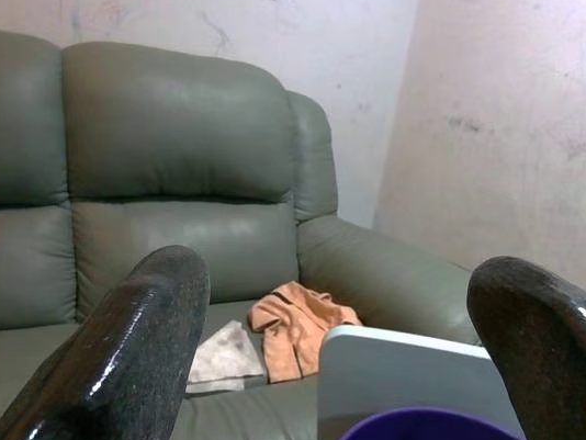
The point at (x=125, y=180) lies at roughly 0.98 m from the camera.
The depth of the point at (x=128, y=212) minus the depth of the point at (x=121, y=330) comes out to 0.92 m.
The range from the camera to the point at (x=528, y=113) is 1.18 m.
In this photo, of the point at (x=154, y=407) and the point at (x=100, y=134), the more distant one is the point at (x=100, y=134).
